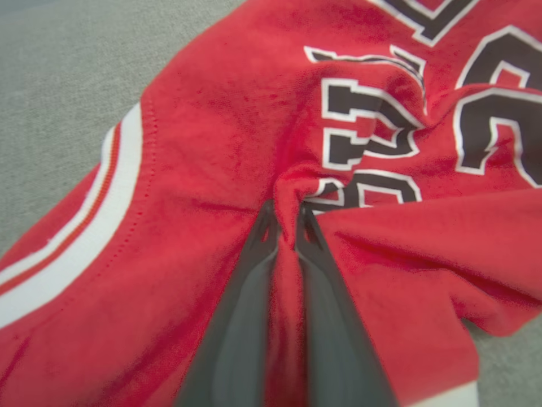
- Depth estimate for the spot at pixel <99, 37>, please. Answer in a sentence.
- The distance between the lens and the spot at pixel <99, 37> is 16.4 cm.
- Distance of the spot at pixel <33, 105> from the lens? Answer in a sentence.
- From where the picture was taken, the spot at pixel <33, 105> is about 13.8 cm away.
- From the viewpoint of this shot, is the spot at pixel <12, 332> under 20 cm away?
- yes
